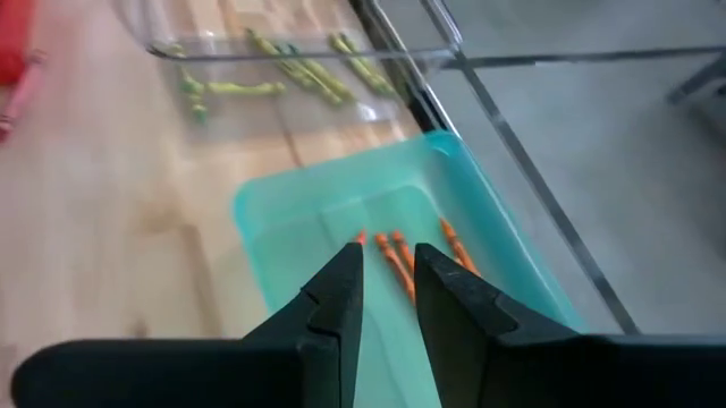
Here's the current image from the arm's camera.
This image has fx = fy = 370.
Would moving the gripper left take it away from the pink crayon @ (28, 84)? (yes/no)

No.

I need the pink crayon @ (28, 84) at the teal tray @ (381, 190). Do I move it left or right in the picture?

right

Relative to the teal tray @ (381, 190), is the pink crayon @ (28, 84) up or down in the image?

up

